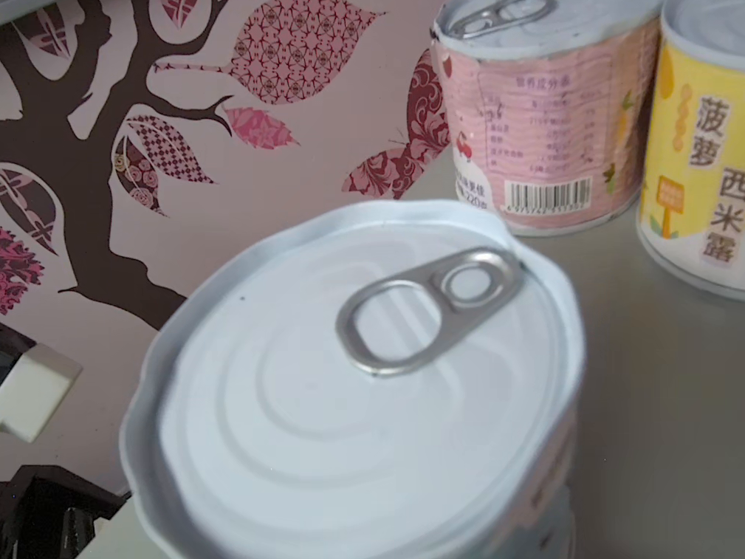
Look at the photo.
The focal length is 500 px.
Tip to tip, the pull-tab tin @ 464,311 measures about 3.5 cm.
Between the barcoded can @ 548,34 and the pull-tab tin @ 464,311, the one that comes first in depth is the pull-tab tin.
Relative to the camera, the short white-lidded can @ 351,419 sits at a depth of 7.8 cm.
